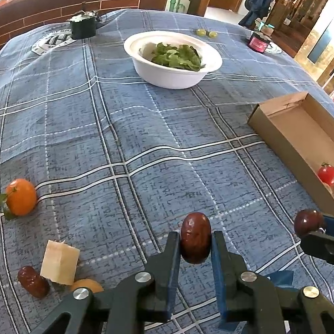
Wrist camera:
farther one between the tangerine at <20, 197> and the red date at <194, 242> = The tangerine.
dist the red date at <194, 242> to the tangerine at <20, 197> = 16.0 cm.
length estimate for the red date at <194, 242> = 3.1 cm.
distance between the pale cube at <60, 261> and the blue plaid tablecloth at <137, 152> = 13.5 cm.
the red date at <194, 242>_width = 1.8 cm.
